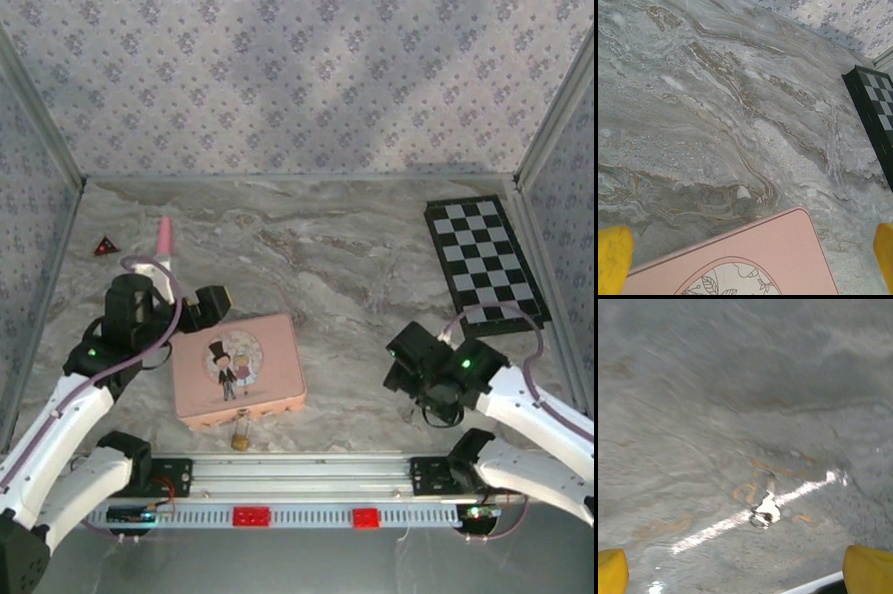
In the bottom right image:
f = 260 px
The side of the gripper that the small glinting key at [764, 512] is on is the right.
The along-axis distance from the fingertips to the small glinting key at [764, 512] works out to 78 mm.
